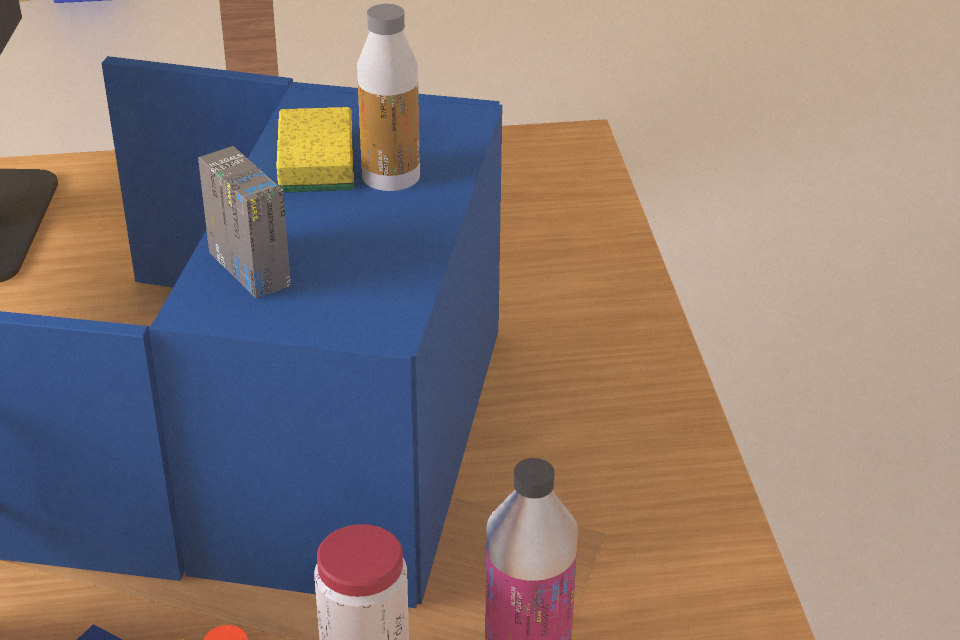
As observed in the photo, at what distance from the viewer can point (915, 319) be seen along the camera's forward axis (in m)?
2.967

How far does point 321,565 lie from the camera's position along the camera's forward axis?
1.147 m

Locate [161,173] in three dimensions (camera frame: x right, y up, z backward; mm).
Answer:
(-320, 147, -1578)

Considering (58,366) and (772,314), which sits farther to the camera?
(772,314)

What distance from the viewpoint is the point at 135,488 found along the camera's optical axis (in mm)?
1268

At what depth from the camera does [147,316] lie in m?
1.629

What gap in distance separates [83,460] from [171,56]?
2.677m

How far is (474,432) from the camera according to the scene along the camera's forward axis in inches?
58.53

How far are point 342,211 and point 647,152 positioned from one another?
2.212 m

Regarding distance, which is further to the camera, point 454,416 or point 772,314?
point 772,314

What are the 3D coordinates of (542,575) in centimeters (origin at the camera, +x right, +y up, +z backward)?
(4.7, -19.1, -117.4)

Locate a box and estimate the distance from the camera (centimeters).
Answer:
[245, 221], 116.9 centimeters

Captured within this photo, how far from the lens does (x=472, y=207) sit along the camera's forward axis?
4.406 ft

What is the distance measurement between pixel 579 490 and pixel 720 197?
1.969 metres

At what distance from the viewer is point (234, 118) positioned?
151.8 cm

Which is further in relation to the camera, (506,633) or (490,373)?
(490,373)

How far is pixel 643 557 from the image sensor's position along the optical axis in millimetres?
1357

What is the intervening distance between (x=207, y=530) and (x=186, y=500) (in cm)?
3.5
